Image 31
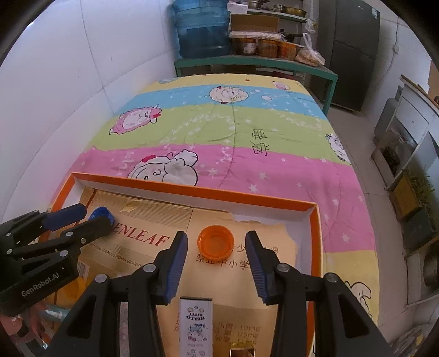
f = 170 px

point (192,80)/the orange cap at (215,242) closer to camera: orange cap at (215,242)
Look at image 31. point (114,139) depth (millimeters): 266
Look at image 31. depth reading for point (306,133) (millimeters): 240
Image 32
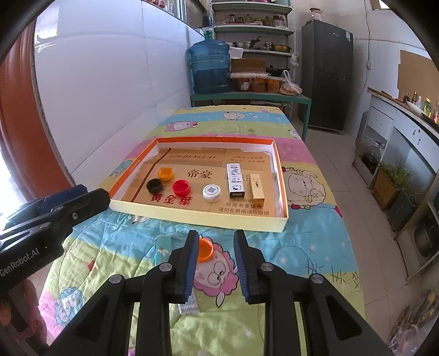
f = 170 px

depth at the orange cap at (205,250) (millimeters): 211
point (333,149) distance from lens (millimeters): 1432
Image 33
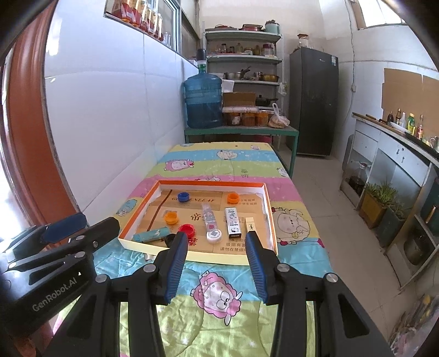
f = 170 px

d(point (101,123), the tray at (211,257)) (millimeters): 407
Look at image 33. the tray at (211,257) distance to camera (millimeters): 267
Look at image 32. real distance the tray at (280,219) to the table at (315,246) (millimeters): 73
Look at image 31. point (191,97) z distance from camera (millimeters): 332
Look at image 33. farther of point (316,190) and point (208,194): point (316,190)
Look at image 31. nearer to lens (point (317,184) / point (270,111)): point (317,184)
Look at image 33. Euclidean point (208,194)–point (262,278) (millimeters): 387
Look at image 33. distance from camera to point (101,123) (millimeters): 329
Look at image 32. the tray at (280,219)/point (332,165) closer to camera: tray at (280,219)
